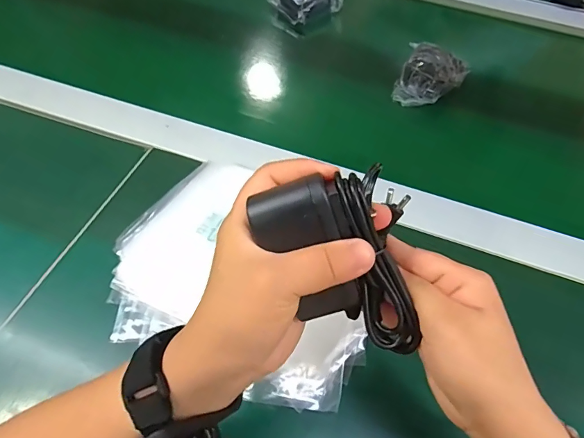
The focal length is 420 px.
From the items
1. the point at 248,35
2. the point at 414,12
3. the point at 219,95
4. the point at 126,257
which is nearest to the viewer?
the point at 126,257

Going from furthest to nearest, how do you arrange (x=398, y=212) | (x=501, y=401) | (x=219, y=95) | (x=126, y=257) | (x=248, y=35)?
(x=219, y=95) → (x=248, y=35) → (x=126, y=257) → (x=398, y=212) → (x=501, y=401)

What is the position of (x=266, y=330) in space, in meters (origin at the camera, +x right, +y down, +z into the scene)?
(-0.011, 0.053, 0.200)

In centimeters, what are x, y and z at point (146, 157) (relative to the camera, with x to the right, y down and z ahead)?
(-16.1, -6.8, 49.3)

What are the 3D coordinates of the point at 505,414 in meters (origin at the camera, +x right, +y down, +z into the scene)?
(0.103, 0.095, 0.191)

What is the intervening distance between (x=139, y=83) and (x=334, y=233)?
1.578 meters

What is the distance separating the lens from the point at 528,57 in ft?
3.755

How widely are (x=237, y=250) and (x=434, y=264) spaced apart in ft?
0.352

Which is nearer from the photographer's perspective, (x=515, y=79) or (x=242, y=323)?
(x=242, y=323)

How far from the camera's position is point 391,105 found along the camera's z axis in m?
0.841

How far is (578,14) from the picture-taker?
25.15 inches

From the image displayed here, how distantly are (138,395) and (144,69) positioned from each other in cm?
152.9

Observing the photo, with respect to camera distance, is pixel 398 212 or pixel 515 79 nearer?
pixel 398 212

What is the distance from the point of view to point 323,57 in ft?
4.194

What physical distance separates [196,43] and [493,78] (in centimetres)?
100.8

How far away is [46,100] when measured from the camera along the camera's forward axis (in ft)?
1.935

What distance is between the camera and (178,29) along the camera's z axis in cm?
147.8

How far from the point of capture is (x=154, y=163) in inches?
19.60

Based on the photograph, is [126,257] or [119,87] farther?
[119,87]

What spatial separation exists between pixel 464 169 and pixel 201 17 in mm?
1082

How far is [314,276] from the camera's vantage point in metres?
0.194

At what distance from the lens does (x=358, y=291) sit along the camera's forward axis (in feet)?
0.719

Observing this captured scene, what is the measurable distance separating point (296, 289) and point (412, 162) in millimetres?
705
